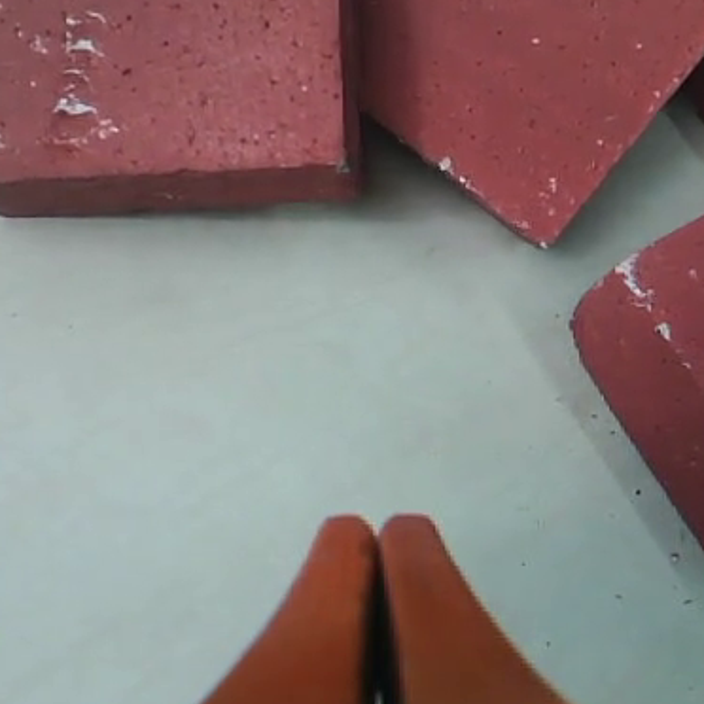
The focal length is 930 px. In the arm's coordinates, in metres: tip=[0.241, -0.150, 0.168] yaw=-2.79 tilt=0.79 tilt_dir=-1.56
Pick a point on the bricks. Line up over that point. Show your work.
Bricks: pixel (133, 53)
Where the gripper would land: (173, 658)
Gap right in the image ≈ -0.034 m
Gap up in the image ≈ 0.153 m
Image right, in the arm's axes = (cos(yaw), sin(yaw)) = (cos(-2.79), sin(-2.79)) = (-0.939, -0.344)
Image up, in the arm's axes = (-sin(yaw), cos(yaw)) = (0.344, -0.939)
Move = gap right × image right + gap up × image up = -0.034 × (-0.939, -0.344) + 0.153 × (0.344, -0.939) = (0.085, -0.132) m
Target = tip + move = (0.241, -0.150) + (0.085, -0.132) = (0.326, -0.282) m
Distance to move = √(0.085² + (-0.132)²) = 0.157 m
Lined up before the move (within 0.02 m)? 0.157 ≥ 0.02, so no
